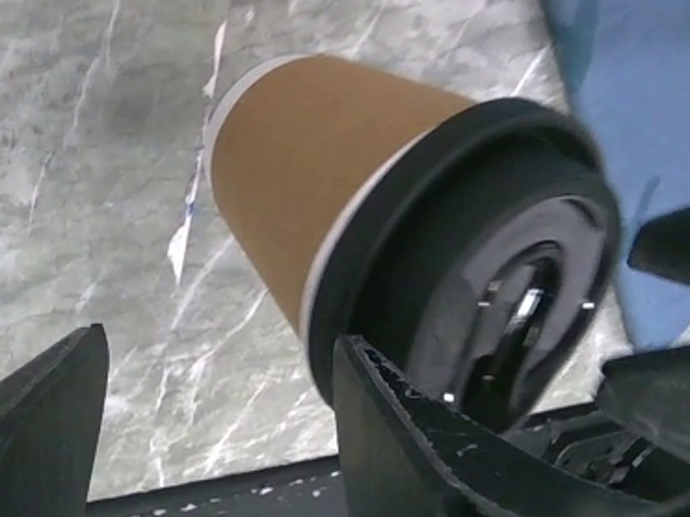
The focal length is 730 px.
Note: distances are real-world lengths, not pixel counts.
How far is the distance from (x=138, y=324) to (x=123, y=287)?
1.7 cm

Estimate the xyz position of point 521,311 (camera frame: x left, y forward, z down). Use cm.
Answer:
(-4.0, 17.3, 1.2)

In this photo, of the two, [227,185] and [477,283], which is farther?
[227,185]

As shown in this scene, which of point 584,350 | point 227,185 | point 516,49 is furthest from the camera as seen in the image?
point 584,350

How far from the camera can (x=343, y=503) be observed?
14.55 inches

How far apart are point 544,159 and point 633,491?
0.404m

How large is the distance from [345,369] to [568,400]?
1.100 feet

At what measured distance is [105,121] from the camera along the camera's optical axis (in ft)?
0.680

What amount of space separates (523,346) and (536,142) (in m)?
0.048

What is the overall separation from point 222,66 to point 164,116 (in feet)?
0.077

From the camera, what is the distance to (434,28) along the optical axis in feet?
0.840

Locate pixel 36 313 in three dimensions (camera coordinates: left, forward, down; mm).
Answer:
(100, 225, 18)

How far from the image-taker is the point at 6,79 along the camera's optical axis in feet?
0.611

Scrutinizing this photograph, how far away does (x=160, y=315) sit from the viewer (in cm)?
25.3

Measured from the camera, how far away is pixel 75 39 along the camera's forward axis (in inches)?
7.54

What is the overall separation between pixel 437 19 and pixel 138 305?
14.2 cm

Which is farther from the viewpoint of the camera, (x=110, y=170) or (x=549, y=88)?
(x=549, y=88)

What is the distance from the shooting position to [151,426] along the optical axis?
27.7 cm

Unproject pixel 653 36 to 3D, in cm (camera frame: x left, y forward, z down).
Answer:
(-12.1, 30.4, -8.8)

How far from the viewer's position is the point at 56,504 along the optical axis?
10.9 centimetres

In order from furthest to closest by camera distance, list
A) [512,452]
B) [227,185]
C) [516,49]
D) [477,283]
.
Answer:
[516,49]
[227,185]
[477,283]
[512,452]

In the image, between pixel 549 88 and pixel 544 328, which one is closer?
pixel 544 328

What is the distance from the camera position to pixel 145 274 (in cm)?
24.1
